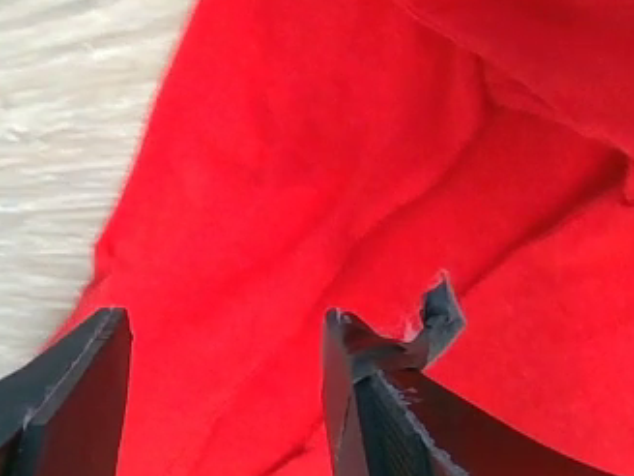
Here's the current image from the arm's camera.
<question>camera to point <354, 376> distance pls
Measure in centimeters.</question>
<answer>Approximately 11.4 centimeters.</answer>
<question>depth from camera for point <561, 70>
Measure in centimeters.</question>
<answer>Approximately 22.5 centimeters.</answer>
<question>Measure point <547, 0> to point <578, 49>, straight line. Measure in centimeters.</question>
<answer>Approximately 1.6 centimeters.</answer>
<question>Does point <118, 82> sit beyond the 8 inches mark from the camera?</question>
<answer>Yep.</answer>
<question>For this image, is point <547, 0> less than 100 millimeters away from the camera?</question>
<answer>Nope.</answer>
